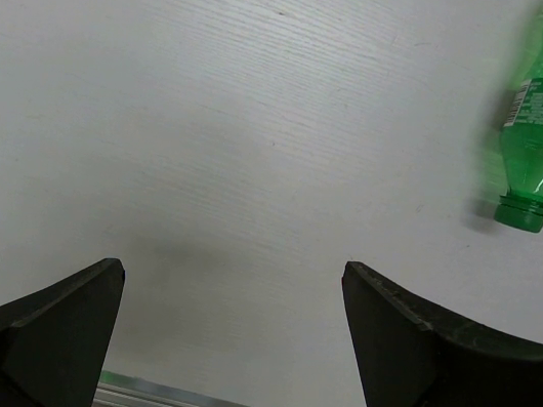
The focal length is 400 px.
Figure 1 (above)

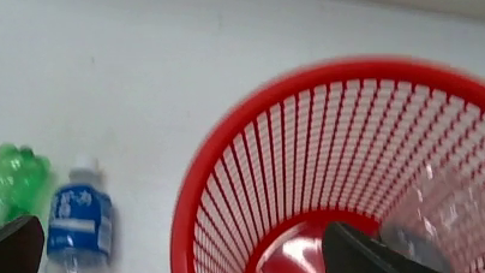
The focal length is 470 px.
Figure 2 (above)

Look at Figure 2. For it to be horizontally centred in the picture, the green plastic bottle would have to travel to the right.
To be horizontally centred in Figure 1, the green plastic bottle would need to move left.
